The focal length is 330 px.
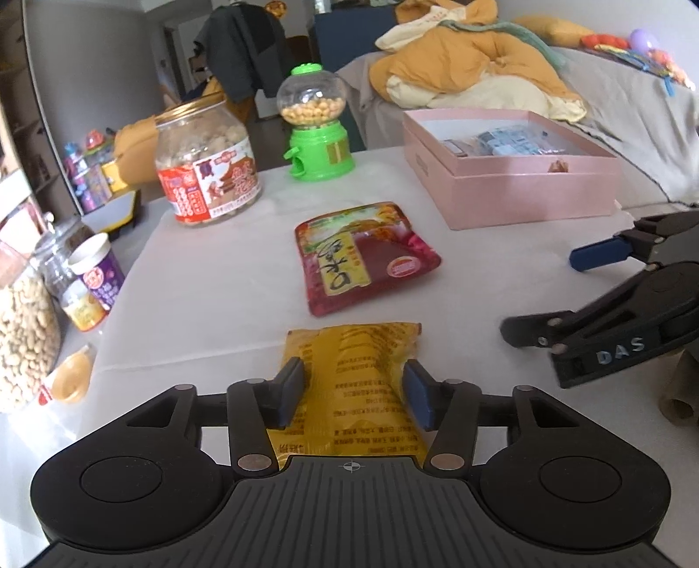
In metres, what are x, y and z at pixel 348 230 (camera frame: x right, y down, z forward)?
(-0.001, -0.047, 0.265)

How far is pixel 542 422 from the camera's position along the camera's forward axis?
0.075 meters

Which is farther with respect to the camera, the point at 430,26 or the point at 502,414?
the point at 430,26

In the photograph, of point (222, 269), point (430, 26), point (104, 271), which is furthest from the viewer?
point (430, 26)

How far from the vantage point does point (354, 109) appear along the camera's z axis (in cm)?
141.9

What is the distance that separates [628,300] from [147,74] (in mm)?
5251

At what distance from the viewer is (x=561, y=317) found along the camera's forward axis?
13.3cm

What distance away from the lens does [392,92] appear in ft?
3.245

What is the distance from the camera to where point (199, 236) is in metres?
0.336

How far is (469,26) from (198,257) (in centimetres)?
123.0

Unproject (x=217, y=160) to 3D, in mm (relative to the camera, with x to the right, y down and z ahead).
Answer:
(-143, -138, 312)

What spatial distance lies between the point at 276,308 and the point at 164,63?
18.530 ft

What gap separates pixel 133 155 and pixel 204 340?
1517mm

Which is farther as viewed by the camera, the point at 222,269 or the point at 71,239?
the point at 71,239

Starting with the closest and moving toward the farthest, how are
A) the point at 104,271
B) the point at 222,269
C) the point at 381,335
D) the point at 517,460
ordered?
1. the point at 517,460
2. the point at 381,335
3. the point at 222,269
4. the point at 104,271

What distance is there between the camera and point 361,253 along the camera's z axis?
240 millimetres

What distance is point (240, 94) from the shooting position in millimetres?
1144

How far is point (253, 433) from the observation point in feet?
0.231

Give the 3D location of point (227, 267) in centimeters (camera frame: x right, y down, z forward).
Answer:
(-11.0, -1.9, 27.9)

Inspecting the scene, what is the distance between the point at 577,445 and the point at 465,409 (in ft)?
0.112

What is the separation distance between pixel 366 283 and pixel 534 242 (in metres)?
0.156

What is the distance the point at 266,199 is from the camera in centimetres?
37.3

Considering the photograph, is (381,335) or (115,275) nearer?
(381,335)
